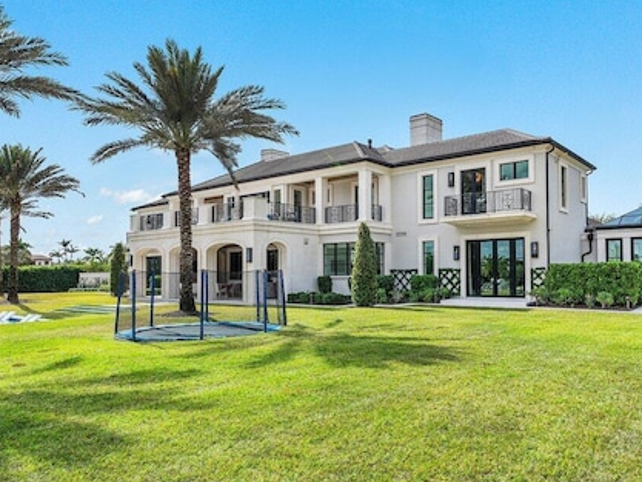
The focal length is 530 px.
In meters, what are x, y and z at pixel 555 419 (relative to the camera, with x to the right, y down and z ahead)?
(2.24, 1.71, 4.94)

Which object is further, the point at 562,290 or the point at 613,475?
the point at 562,290

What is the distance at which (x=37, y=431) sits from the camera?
5481mm

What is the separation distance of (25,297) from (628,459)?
3729 centimetres

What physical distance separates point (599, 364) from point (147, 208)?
112 feet

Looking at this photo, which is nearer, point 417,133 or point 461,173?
point 461,173

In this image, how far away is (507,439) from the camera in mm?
4498

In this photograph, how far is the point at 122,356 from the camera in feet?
31.9

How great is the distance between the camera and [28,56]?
14.8 m

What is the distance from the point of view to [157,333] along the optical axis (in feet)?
44.1

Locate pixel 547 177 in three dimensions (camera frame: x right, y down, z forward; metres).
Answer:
(8.88, -2.46, 19.79)

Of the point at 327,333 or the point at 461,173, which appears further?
the point at 461,173

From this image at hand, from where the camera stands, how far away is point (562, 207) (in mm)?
21110

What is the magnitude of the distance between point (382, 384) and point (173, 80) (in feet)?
46.9

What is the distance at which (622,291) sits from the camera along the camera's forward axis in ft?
53.5

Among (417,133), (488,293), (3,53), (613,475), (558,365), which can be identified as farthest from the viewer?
(417,133)

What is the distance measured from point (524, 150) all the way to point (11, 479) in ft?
64.4

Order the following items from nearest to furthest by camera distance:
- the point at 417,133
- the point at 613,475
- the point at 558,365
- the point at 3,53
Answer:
1. the point at 613,475
2. the point at 558,365
3. the point at 3,53
4. the point at 417,133

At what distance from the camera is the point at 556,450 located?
419cm

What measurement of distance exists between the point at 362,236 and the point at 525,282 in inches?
267

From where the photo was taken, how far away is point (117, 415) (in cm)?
589

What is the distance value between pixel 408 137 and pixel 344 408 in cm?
2324

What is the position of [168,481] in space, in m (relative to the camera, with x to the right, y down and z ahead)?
(-1.07, 1.72, 4.10)
